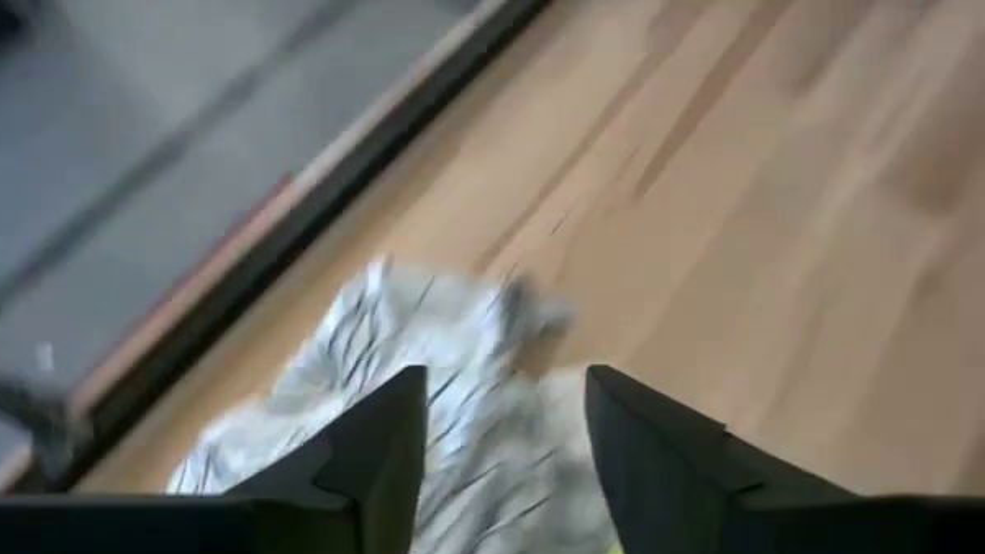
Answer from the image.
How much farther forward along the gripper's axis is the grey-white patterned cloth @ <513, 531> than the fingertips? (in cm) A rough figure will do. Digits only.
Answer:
9
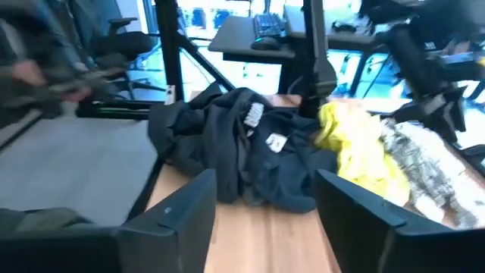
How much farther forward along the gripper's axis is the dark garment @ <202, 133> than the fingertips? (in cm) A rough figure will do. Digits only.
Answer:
37
